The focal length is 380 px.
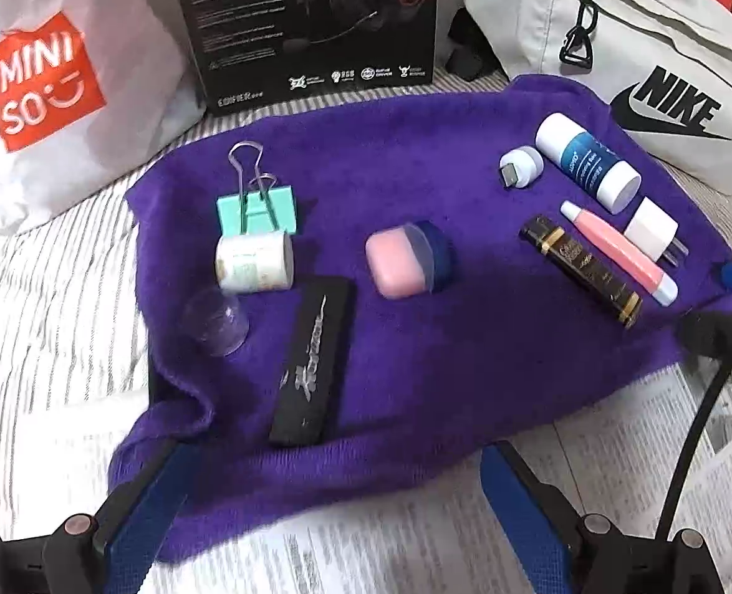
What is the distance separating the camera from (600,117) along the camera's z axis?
24.1cm

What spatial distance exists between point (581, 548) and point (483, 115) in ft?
0.87

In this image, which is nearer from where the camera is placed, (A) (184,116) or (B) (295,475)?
(B) (295,475)

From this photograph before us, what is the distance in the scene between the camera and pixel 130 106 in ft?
0.71

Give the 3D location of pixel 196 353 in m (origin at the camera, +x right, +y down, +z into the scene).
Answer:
(-0.072, 0.023, 0.151)

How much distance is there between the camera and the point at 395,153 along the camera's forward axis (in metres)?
0.24

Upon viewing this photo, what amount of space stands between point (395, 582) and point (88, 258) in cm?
26.6

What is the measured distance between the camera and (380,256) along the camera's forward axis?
0.568 feet

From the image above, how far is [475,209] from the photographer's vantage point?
0.21 m

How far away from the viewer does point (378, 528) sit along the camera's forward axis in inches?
4.99

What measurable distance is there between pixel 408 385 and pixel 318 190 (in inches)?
5.21

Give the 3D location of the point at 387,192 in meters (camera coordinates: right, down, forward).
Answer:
(0.013, -0.063, 0.224)

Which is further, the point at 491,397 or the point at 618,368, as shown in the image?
the point at 491,397

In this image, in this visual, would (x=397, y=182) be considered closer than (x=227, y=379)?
No

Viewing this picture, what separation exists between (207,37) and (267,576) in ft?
1.16

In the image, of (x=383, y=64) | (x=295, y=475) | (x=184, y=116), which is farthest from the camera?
(x=383, y=64)

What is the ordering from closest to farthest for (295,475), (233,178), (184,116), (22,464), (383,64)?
(295,475) < (22,464) < (233,178) < (184,116) < (383,64)

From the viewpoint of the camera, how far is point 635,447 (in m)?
0.14

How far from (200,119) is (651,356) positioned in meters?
0.37

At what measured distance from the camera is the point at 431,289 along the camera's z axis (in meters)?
0.17

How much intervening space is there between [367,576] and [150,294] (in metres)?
0.15

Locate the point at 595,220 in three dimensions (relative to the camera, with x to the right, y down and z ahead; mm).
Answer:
(137, -49, 197)

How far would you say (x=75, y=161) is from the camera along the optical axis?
212 mm
